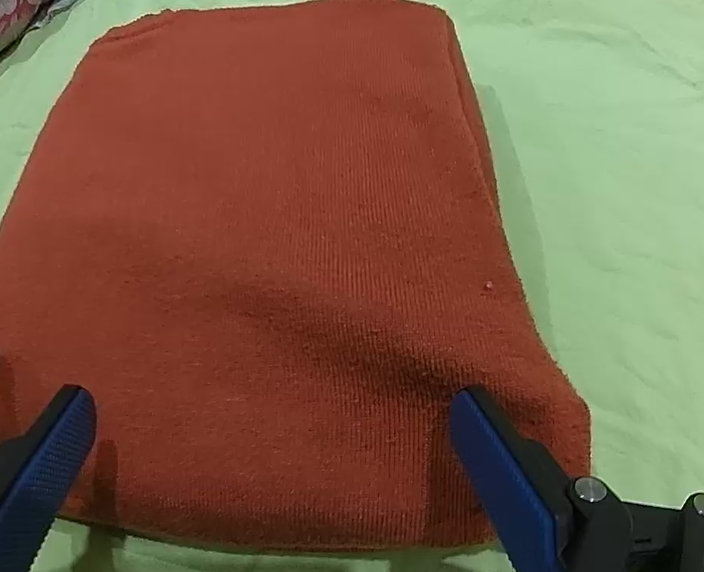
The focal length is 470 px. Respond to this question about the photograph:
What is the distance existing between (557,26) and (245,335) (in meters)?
0.286

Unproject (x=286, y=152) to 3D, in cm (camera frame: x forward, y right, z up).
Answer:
(17.2, -2.4, 5.0)

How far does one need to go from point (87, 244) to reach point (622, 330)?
0.746 feet

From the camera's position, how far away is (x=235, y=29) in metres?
0.224

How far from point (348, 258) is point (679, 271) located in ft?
0.553

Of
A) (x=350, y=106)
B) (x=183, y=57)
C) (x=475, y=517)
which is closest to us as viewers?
(x=475, y=517)

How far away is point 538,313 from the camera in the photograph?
193 mm

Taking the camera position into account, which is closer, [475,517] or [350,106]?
[475,517]

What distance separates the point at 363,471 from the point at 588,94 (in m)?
0.242

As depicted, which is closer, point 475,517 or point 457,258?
point 475,517

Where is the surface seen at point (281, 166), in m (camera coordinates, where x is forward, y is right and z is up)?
(0.169, -0.025, 0.044)

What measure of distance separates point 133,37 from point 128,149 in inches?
4.63

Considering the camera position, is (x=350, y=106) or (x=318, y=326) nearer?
(x=318, y=326)

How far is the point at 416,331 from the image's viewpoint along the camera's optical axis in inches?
5.32

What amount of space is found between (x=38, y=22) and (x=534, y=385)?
527mm

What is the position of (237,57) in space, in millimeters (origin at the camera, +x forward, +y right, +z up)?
(208, -53, 112)

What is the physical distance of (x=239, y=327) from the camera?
14.7 cm

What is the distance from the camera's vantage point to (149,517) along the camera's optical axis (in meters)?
0.135

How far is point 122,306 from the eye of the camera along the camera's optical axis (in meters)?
0.156

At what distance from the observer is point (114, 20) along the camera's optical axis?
33.4 centimetres

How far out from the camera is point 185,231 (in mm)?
162

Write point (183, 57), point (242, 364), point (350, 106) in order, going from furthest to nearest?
point (183, 57) > point (350, 106) > point (242, 364)

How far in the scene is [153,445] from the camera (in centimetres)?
13.7
